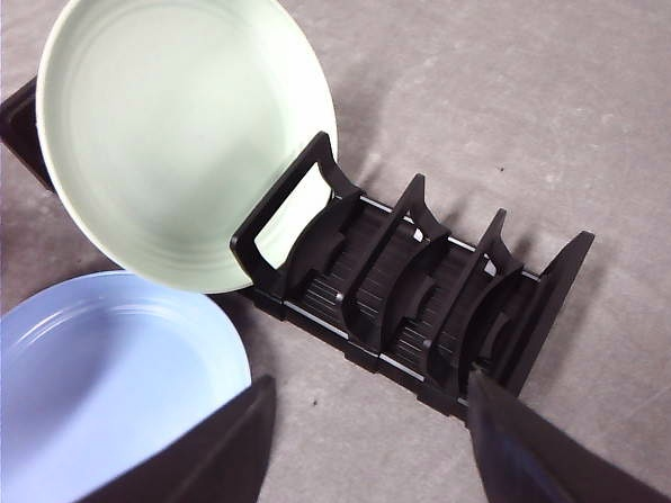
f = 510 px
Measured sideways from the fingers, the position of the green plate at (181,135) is 11.9 cm to the left.
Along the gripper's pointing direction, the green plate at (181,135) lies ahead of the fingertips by 22.7 cm.
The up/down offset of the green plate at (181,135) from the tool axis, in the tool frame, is 3.4 cm up.
